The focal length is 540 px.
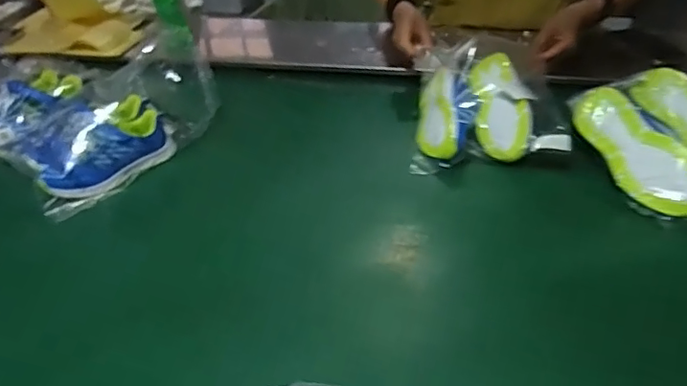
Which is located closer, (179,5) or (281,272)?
(281,272)

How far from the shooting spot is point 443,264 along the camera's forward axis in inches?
34.49

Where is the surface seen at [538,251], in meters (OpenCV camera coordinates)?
(0.305, 0.092, 0.833)

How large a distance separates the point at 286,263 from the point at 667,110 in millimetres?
618

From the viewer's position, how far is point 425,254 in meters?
0.876

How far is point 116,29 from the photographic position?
119.7cm

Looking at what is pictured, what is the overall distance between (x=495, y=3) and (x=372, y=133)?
46.8 centimetres

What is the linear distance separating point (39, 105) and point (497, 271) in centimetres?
82.6

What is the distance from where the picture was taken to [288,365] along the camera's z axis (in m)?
0.835

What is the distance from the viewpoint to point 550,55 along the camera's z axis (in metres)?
0.975

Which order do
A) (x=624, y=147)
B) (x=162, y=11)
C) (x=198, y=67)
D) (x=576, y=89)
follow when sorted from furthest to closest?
(x=162, y=11) > (x=198, y=67) > (x=576, y=89) > (x=624, y=147)

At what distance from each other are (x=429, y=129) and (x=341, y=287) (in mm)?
301

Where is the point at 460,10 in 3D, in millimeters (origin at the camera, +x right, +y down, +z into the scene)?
(263, -411, 1210)

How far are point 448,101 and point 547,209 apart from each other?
0.227m

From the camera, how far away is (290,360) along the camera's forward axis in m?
0.837

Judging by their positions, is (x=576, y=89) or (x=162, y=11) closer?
(x=576, y=89)

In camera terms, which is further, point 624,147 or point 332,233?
point 332,233

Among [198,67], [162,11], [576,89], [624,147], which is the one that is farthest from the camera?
[162,11]

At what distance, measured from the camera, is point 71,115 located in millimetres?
842

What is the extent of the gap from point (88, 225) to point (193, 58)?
0.335 metres

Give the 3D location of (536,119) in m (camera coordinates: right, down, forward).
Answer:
(0.311, -0.119, 0.863)

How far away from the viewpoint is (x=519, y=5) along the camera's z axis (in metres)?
1.144

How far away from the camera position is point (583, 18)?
1017 mm
